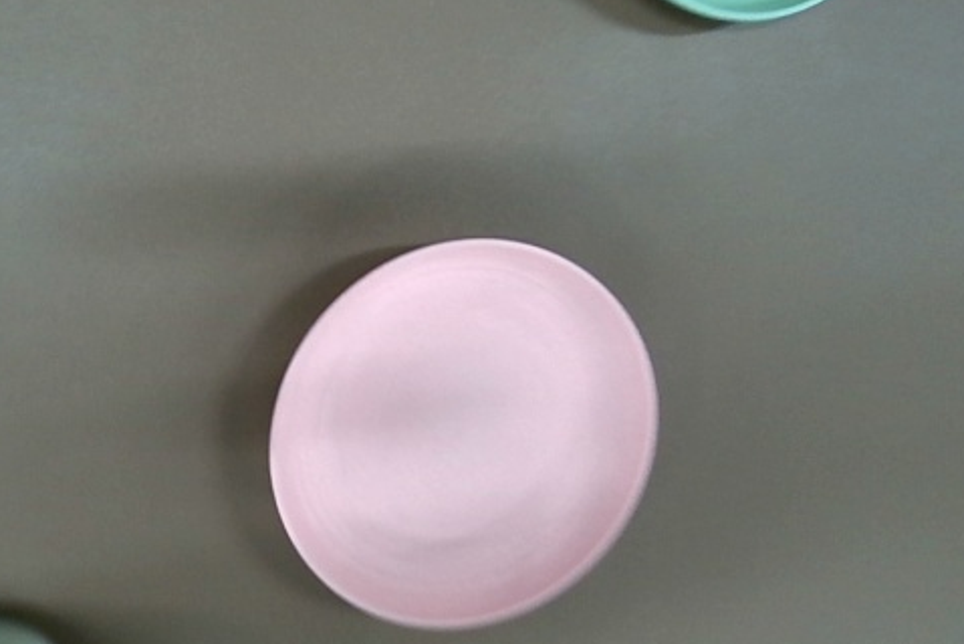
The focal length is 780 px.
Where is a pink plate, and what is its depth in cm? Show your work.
Position in the image: (466, 433)
Edges: (319, 578), (606, 291)
Size in pixels = √((606 − 319)² + (578 − 291)²) = 406 px
Actual size ≈ 20.0 cm
Distance from the camera = focal length × actual size ÷ size in pixels = 780 × 20.0 ÷ 406 = 38.4 cm
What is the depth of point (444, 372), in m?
0.398
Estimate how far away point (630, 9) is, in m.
0.372
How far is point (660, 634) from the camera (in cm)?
49.1
